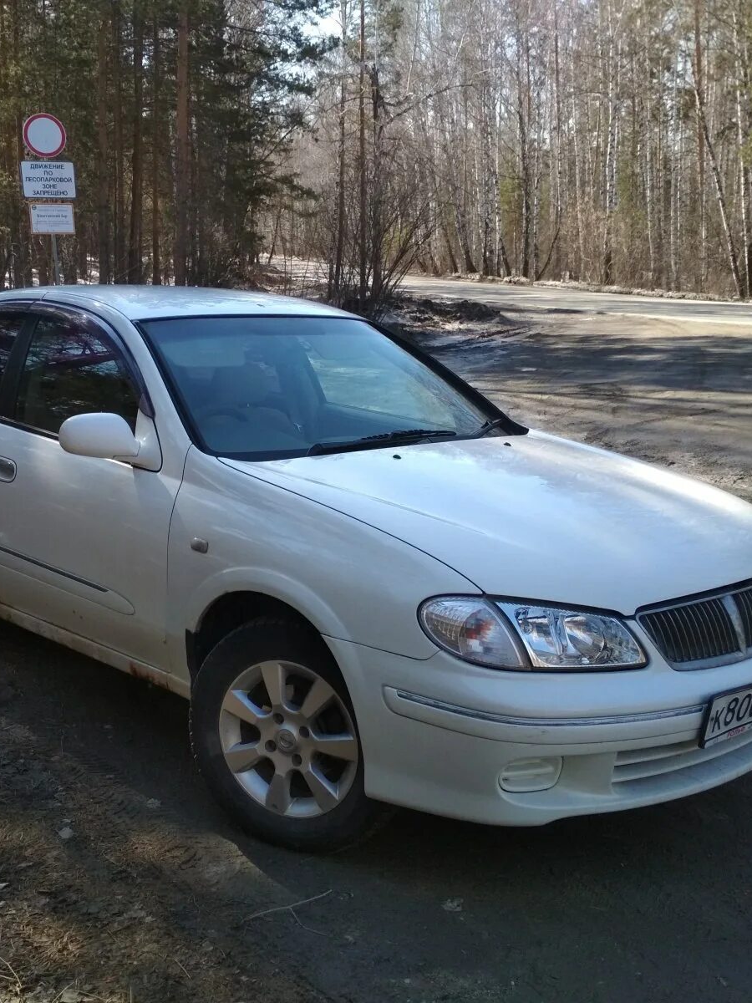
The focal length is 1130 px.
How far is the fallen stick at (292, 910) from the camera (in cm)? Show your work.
Endpoints: (242, 921), (332, 893)
Actual size ≈ 25.1 cm
Apparent size = sqrt((332 - 242)^2 + (921 - 893)^2) = 94 px
Distance from the camera = focal length * actual size / apparent size = 1130 * 25.1 / 94 = 301.7 cm
